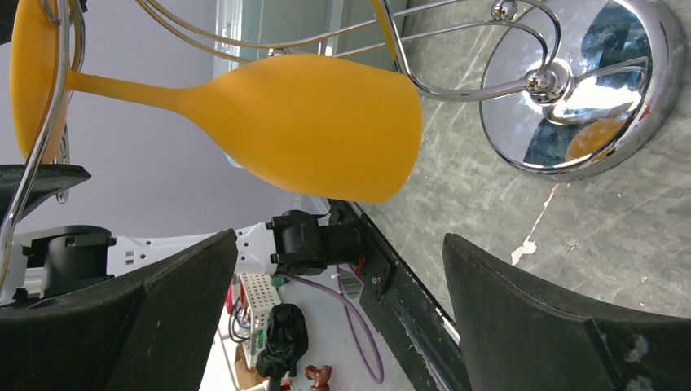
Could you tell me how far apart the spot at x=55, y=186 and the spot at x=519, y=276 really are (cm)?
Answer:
I'd say 18.3 cm.
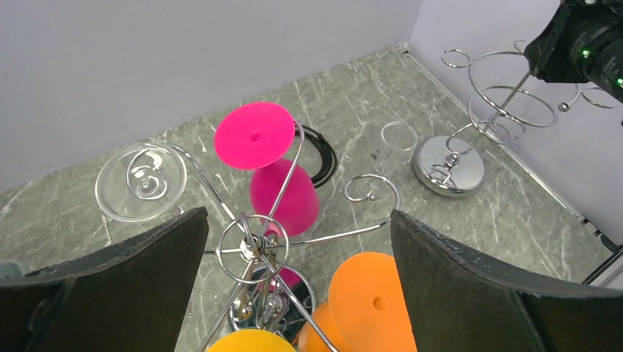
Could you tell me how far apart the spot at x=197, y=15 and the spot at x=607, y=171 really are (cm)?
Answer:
I'd say 84.0 cm.
